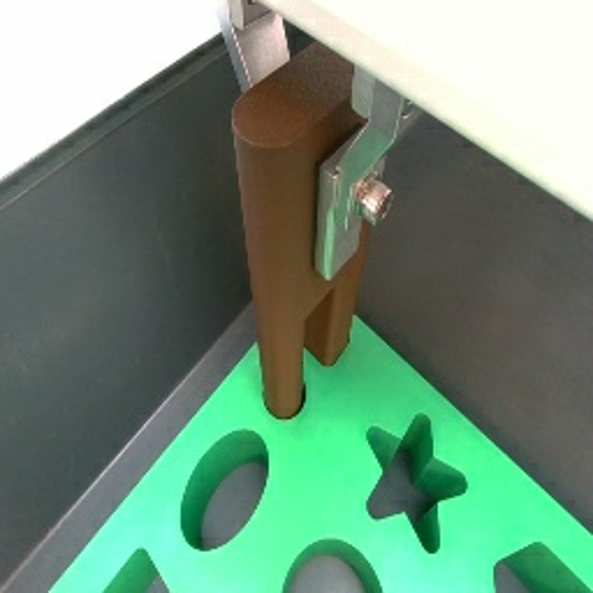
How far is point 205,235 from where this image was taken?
0.261 m

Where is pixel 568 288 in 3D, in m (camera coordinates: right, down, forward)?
(0.161, -0.003, 0.206)

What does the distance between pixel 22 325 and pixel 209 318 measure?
0.402ft

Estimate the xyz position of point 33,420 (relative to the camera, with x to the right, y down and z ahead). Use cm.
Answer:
(-15.1, 5.5, 21.1)

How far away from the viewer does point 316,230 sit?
0.134 m

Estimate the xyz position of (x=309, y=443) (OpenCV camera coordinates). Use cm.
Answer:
(1.1, 6.4, 20.9)

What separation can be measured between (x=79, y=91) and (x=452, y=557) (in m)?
0.355

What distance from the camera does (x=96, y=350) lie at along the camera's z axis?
226mm

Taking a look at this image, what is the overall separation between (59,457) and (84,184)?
131 mm

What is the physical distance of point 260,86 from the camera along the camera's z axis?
116mm

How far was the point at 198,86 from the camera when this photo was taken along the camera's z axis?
0.225 meters

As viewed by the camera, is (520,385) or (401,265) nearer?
(520,385)

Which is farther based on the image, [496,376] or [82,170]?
[496,376]

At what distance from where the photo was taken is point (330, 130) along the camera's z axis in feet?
0.367

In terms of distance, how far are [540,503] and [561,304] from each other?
85mm

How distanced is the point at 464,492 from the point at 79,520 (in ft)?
0.797

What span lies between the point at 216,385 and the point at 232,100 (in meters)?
0.156

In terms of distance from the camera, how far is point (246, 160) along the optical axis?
0.354 ft

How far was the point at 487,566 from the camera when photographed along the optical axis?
0.179 m

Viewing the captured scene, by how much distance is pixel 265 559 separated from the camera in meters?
0.183

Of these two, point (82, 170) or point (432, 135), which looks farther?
point (432, 135)
